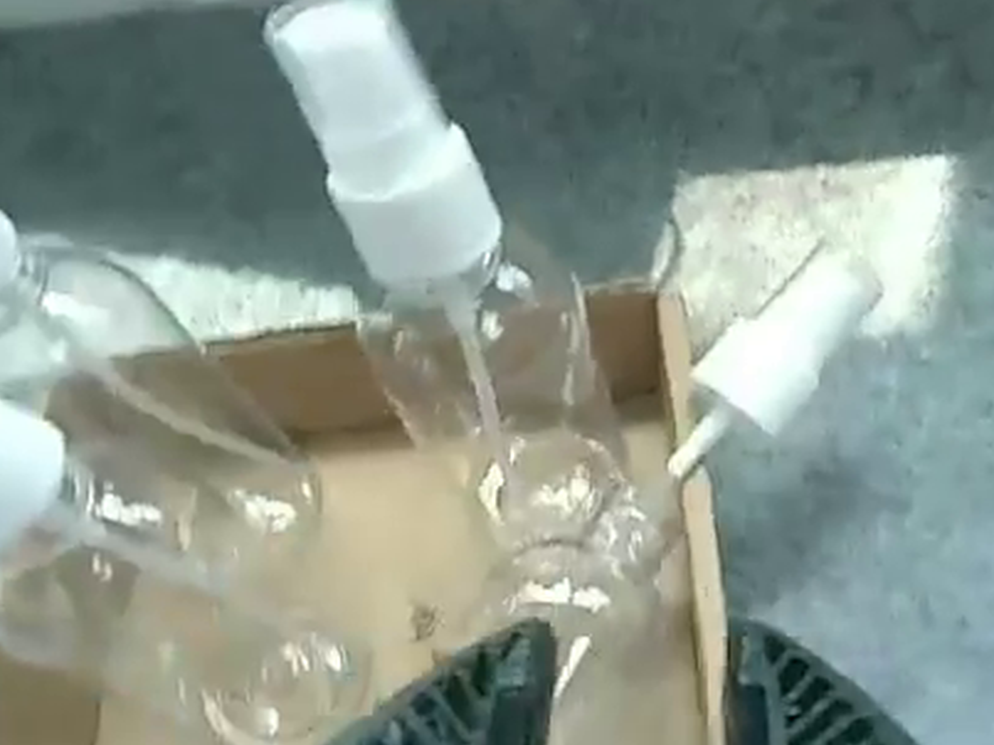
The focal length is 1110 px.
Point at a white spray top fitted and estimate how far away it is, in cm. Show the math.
Pixel: (408, 181)
Endpoints: (327, 160), (440, 109)
Size in pixels = √((440 − 327)² + (160 − 109)²) = 124 px
True size ≈ 1.8 cm
Depth = focal length × true size ÷ size in pixels = 1110 × 1.8 ÷ 124 = 16.1 cm
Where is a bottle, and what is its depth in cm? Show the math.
Pixel: (99, 593)
Endpoints: (43, 663), (136, 448)
Size in pixels = √((136 − 43)² + (663 − 448)²) = 234 px
True size ≈ 3.9 cm
Depth = focal length × true size ÷ size in pixels = 1110 × 3.9 ÷ 234 = 18.5 cm
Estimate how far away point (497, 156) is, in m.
0.331
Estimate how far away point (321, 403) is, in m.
0.279
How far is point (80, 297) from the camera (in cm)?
20.1
